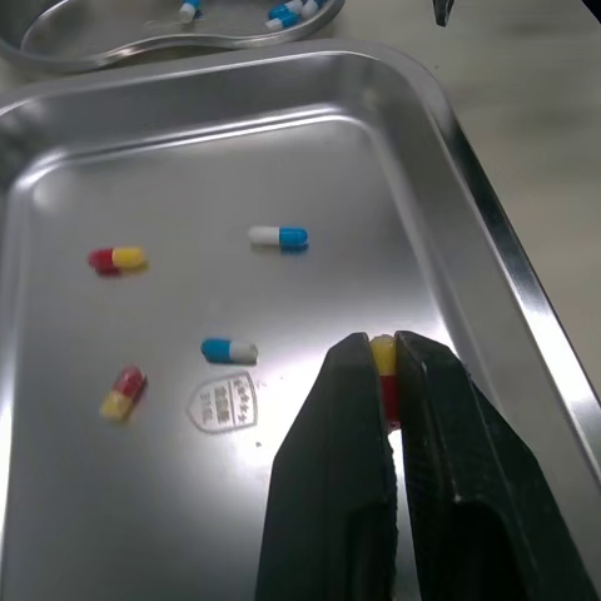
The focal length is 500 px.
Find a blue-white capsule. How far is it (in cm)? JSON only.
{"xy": [218, 349], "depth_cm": 17.1}
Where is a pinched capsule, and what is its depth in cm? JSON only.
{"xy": [120, 400], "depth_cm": 16.4}
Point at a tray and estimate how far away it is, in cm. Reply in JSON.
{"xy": [45, 36], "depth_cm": 25.1}
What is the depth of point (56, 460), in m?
0.157
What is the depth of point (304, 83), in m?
0.229
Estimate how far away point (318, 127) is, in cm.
23.0
